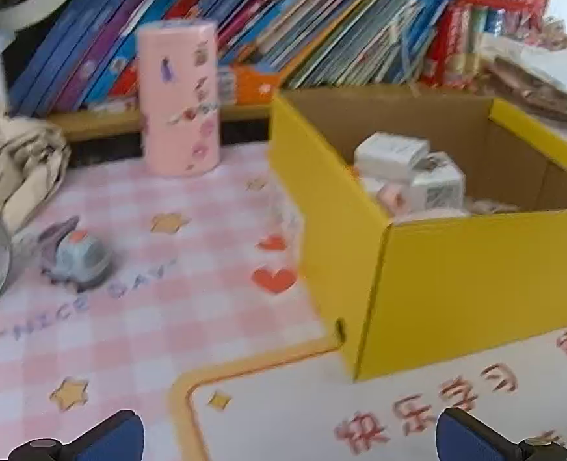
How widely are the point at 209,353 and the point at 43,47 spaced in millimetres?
467

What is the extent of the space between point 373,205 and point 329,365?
0.393 ft

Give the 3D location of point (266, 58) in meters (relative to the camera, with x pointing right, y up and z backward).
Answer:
(-0.023, 0.241, -0.651)

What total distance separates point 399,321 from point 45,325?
253 mm

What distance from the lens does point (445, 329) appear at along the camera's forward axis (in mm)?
292

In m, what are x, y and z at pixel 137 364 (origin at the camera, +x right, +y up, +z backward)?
(-0.097, -0.087, -0.303)

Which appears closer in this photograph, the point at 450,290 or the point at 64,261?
the point at 450,290

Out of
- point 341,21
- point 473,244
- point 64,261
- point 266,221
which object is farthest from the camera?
point 341,21

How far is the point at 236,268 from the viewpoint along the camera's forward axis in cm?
39.2

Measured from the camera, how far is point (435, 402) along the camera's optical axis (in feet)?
0.938

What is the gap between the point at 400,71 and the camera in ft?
2.395

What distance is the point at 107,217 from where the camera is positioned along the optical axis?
0.455 meters

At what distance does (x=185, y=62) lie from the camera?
1.495ft

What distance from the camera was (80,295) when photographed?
356 mm

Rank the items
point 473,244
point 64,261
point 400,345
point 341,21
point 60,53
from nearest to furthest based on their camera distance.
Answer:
1. point 473,244
2. point 400,345
3. point 64,261
4. point 60,53
5. point 341,21

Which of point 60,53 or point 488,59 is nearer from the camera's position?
point 60,53

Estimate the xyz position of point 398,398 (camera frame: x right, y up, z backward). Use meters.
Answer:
(0.073, -0.105, -0.288)

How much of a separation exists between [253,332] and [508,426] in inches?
7.25

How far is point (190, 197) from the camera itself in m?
0.487

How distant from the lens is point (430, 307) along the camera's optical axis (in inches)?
10.82

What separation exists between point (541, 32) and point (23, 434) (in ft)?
3.020

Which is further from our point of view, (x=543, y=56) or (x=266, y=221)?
(x=543, y=56)

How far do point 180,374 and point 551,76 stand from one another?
601mm
